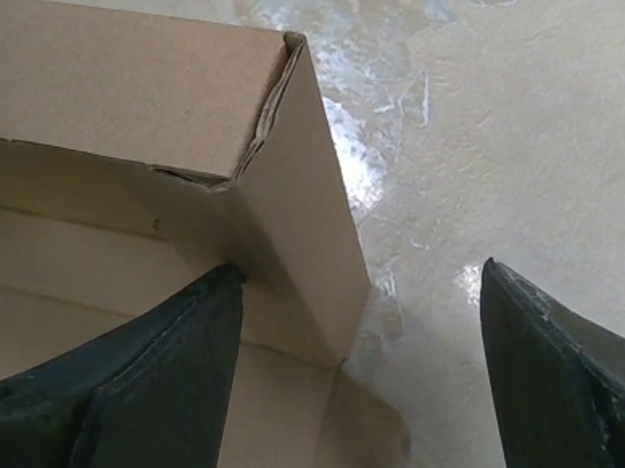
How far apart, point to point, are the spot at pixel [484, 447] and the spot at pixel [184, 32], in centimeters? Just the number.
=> 16
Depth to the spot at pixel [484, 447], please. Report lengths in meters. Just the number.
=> 0.21
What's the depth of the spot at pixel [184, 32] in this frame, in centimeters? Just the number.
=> 11
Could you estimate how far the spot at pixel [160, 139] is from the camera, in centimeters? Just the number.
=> 11
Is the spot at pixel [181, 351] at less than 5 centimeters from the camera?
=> No.
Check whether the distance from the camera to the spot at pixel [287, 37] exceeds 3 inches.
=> Yes.
